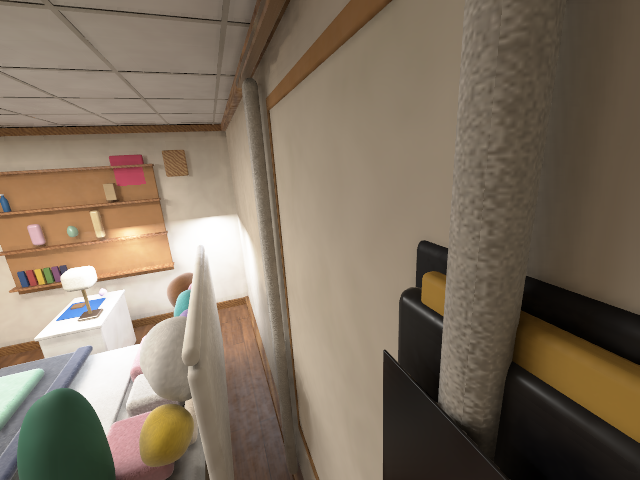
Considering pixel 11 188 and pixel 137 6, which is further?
pixel 11 188

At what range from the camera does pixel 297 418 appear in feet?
6.28

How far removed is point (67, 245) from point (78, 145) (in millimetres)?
1330

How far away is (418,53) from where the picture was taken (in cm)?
42.2

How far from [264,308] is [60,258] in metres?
3.19

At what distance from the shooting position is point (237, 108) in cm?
255.8

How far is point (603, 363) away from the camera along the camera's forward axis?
0.23 metres

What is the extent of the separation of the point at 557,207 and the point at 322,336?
0.95 meters

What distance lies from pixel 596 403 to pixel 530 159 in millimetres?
202

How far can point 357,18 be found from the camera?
21.29 inches

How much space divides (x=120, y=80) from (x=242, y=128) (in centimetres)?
86.0

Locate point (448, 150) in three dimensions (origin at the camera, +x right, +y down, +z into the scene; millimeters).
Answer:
(177, -123, 397)

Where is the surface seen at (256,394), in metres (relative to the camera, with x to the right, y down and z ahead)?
(-0.678, 1.651, 3.078)

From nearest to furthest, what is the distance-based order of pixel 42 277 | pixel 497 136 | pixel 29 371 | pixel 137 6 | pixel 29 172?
1. pixel 497 136
2. pixel 137 6
3. pixel 29 371
4. pixel 29 172
5. pixel 42 277

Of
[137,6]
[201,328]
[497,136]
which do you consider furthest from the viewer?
[201,328]

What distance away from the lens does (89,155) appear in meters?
3.85

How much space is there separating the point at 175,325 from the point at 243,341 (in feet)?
7.96

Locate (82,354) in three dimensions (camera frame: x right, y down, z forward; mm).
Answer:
(-2291, 1104, 2779)

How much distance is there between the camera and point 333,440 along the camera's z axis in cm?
118.4

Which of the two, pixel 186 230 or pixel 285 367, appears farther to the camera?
pixel 186 230

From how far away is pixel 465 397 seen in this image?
0.30m

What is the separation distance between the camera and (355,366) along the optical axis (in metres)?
0.84

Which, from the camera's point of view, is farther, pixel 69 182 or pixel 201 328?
pixel 69 182
